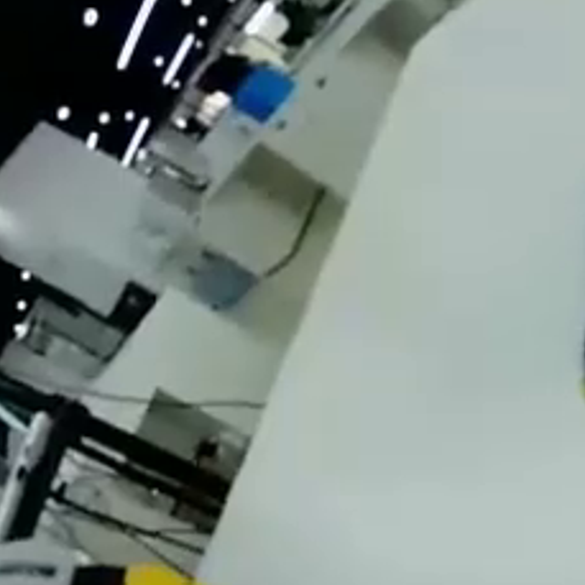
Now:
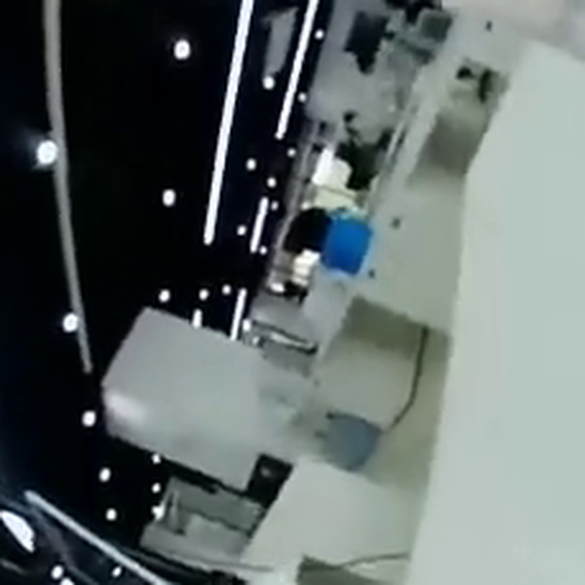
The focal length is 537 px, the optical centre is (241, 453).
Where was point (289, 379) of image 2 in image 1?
[172, 213]
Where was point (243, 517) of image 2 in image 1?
[103, 343]
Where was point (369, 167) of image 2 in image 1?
[307, 27]
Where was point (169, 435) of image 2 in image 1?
[42, 254]
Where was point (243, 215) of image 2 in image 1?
[164, 48]
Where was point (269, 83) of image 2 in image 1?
out of view
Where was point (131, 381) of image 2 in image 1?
[12, 196]
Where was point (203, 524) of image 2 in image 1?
[63, 346]
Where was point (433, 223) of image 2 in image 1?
[355, 93]
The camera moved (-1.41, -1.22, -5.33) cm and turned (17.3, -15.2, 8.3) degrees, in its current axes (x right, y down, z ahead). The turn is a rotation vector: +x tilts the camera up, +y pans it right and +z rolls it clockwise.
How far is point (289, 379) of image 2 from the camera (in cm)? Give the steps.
In image 1: (172, 213)
Lens distortion: too large to triangulate
Depth by eye ≈ 411.9 cm
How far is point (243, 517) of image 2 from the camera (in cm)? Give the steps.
In image 1: (103, 343)
Lens distortion: small
With the camera's turn undone = (103, 343) rotated by (-17.3, 15.2, -8.3) degrees = (248, 518)
Parallax in x = 248 − 243 = 5 px, too small to triangulate
Depth by eye ≈ 547.2 cm
